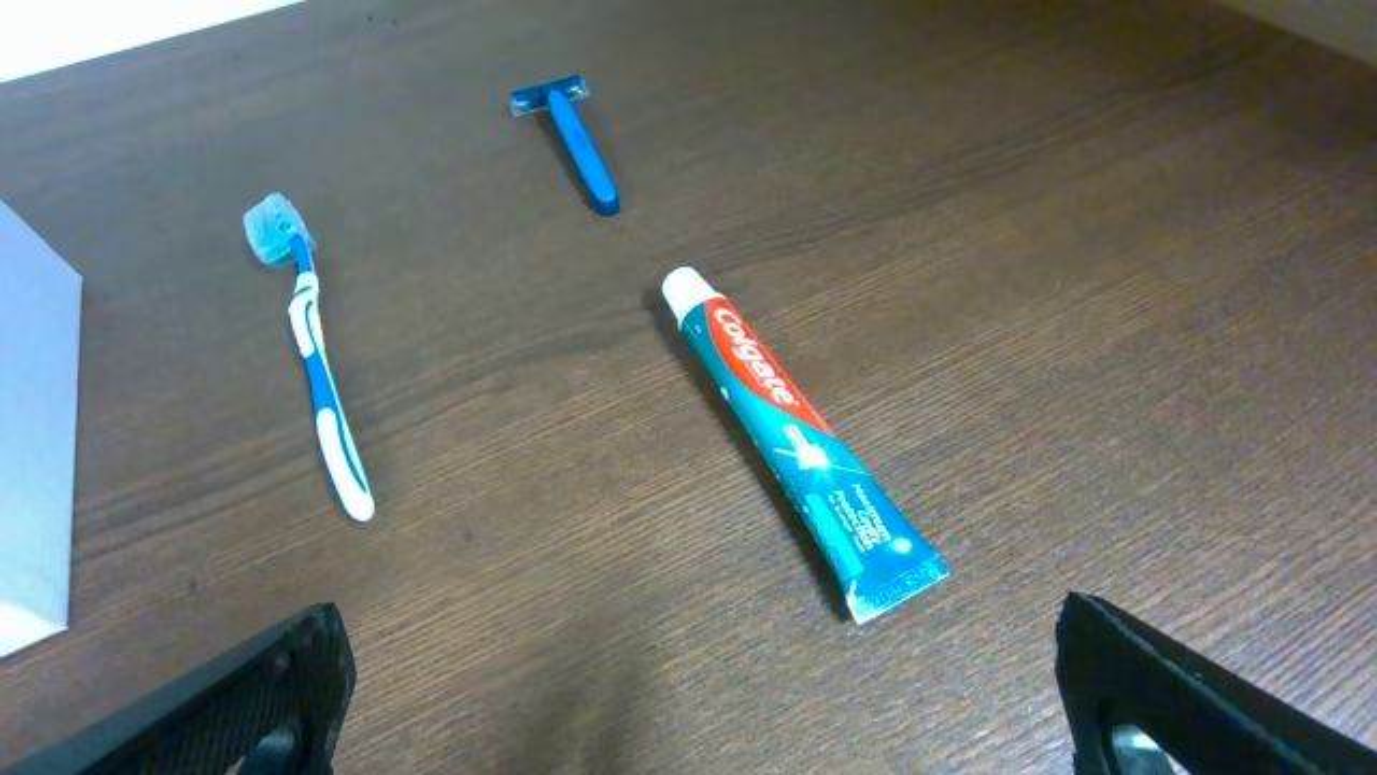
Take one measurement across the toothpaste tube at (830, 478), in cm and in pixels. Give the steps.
Actual span ≈ 12.4 cm
Opposite edges: (719, 293), (904, 599)
Span in the image = sqrt((904 - 719)^2 + (599 - 293)^2) = 358 px
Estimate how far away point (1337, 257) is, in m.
0.286
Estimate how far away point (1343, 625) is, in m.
0.199
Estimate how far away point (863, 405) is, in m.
0.254
